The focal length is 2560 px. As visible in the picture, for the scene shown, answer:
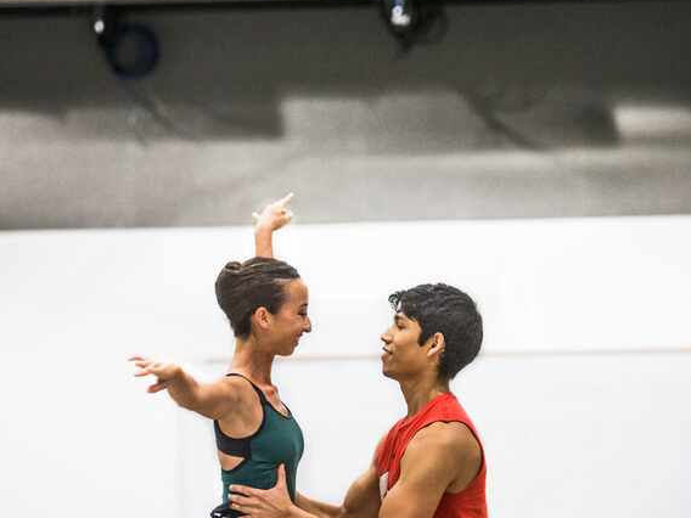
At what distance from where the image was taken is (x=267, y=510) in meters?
5.67

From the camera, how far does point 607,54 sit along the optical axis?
38.0 ft

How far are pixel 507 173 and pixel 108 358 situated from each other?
1.98 m

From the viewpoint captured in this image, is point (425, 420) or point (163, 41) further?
point (163, 41)

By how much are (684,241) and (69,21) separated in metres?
2.97

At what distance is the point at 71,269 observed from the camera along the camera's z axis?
11260mm

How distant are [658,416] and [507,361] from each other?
68cm

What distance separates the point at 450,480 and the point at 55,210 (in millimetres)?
6131

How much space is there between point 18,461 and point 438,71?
8.40 feet

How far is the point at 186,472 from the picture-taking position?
1096cm

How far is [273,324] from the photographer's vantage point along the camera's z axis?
6369 millimetres

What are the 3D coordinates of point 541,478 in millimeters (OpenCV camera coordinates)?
(832, 930, 10849)

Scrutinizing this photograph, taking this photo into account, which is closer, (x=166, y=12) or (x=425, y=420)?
(x=425, y=420)

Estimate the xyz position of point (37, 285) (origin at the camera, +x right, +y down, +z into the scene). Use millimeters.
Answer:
(-1358, 115, 11284)

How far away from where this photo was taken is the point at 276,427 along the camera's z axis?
6.21m

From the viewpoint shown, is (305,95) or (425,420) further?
(305,95)

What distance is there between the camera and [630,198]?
11.6m

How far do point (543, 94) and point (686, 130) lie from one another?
674 mm

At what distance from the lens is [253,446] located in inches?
242

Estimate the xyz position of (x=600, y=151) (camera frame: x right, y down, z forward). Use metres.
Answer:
(1.15, -0.49, 11.56)

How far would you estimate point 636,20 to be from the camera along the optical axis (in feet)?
38.1
